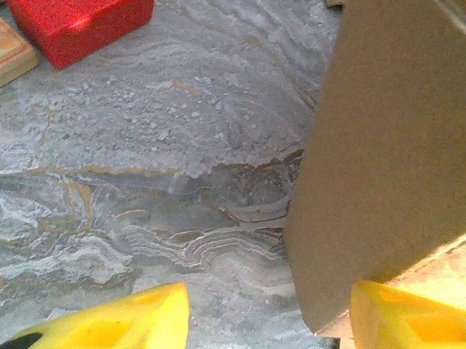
If a crop mistakenly cut the part of the box at (415, 166) out of the photo, which half was removed, left or right? Answer in JSON.
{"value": "right"}
Of the left or right border of the picture, which does the box at (415, 166) sit nearer to? Answer in JSON.
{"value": "right"}
